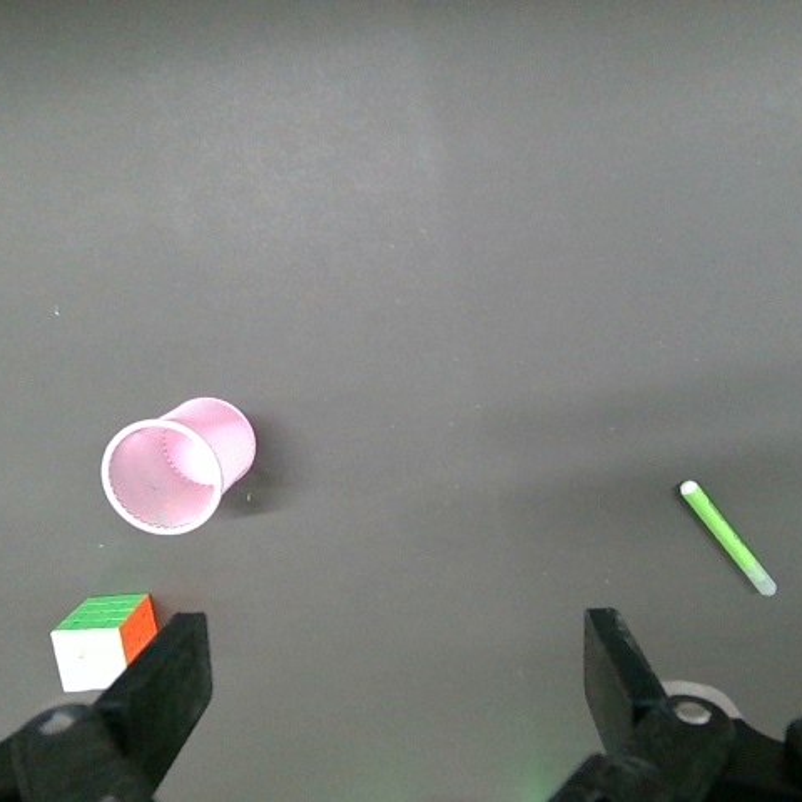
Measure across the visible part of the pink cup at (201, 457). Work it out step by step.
Physical size ≈ 12.5 cm
Endpoints: (110, 503), (252, 432)
Size in the image = √((252 - 110)² + (503 - 432)²) = 159 px
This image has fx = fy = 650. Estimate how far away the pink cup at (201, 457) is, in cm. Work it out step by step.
Depth = focal length × physical size / size in the image = 650 × 12.5 / 159 = 51.1 cm
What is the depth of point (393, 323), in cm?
54.6
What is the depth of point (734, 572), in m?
0.586
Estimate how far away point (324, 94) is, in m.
0.508
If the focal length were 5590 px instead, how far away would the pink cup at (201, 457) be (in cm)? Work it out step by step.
Depth = focal length × physical size / size in the image = 5590 × 12.5 / 159 = 439.5 cm
